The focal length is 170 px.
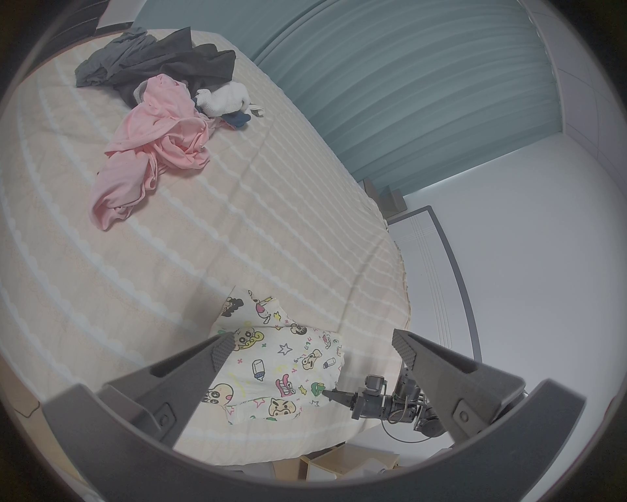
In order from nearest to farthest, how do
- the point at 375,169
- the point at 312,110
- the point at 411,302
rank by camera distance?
the point at 411,302
the point at 312,110
the point at 375,169

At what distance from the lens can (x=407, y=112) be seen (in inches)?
37.76

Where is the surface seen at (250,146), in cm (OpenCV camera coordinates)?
(-18.2, -30.7, 43.1)

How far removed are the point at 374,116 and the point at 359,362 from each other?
154.5 centimetres

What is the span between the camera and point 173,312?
0.192m

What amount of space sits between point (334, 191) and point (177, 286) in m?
0.760

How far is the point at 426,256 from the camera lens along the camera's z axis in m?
1.077

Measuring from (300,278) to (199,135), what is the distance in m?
0.384

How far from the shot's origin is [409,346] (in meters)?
0.072

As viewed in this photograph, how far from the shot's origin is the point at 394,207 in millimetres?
1442

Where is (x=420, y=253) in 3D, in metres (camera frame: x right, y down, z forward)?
(0.787, 0.015, 1.121)

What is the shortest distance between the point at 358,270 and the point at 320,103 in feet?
4.103

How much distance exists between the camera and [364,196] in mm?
1183

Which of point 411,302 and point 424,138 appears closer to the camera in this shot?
point 411,302

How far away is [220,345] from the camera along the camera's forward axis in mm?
78

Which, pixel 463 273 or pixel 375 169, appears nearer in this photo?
pixel 463 273

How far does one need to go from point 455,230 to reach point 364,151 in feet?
3.199

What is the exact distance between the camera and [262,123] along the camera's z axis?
0.516 metres

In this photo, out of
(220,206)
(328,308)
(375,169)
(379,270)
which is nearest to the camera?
(220,206)

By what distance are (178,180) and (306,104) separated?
1.285 meters

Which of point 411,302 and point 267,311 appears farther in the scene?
point 411,302

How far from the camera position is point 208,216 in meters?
0.282

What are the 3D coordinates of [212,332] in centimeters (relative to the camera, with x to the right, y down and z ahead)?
(-14.8, 11.9, 21.2)
